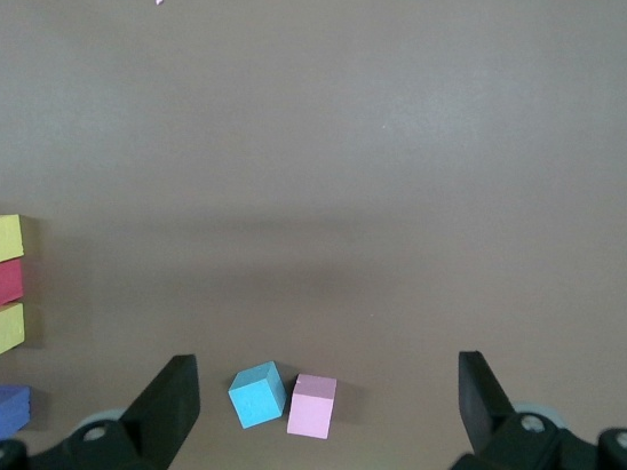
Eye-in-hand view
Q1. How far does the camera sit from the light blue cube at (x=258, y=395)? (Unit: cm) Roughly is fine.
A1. Close to 62 centimetres.

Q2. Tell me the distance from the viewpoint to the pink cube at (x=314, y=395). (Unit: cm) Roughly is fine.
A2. The pink cube at (x=314, y=395) sits about 63 centimetres away.

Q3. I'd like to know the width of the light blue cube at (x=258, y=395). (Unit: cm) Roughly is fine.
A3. Just about 7 centimetres.

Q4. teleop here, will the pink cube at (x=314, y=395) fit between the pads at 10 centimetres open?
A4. yes

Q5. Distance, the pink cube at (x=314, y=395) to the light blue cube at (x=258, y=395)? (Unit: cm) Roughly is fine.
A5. Approximately 8 centimetres.

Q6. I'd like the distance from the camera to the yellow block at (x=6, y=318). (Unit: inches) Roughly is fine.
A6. Somewhere near 25 inches.

